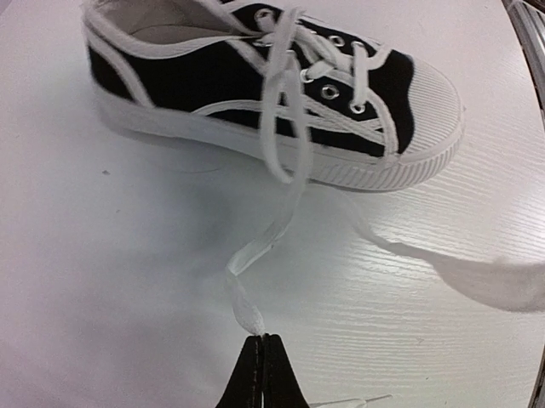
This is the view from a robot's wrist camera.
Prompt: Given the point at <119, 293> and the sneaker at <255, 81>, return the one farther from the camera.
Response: The point at <119, 293> is the farther one.

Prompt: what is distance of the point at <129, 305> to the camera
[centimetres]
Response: Its depth is about 15.9 cm.

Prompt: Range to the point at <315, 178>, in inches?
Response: Close to 6.7 in.

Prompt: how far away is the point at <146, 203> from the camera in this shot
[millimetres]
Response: 174 mm, roughly.

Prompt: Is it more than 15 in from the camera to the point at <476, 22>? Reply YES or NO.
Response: NO

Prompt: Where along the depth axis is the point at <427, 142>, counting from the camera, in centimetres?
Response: That's 14.2 cm.

